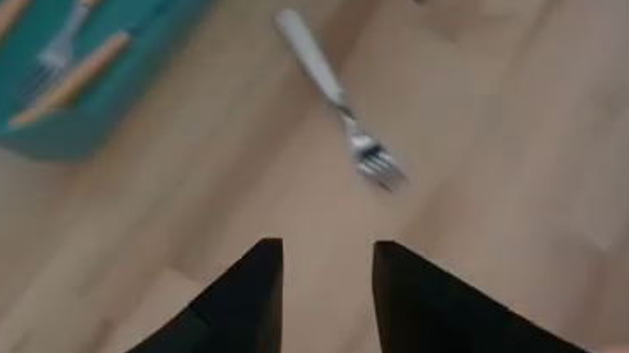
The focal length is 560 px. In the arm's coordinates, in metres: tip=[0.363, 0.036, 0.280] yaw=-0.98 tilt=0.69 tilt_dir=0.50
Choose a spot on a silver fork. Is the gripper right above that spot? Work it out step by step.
Silver fork: pixel (376, 163)
Going straight down, the gripper lands at: (272, 341)
Offset right in the picture ≈ 0.076 m
Offset up in the picture ≈ 0.128 m
Picture right, in the arm's axes = (cos(yaw), sin(yaw)) = (cos(-0.98), sin(-0.98)) = (0.557, -0.830)
Picture up, in the arm's axes = (-sin(yaw), cos(yaw)) = (0.830, 0.557)
Move = offset right · picture right + offset up · picture up = 0.076 · (0.557, -0.830) + 0.128 · (0.830, 0.557) = (0.149, 0.008) m
Target = tip + move = (0.363, 0.036) + (0.149, 0.008) = (0.512, 0.044) m
Length of the move = √(0.149² + 0.008²) = 0.149 m
Lined up (within 0.02 m)? 0.149 ≥ 0.02, so no
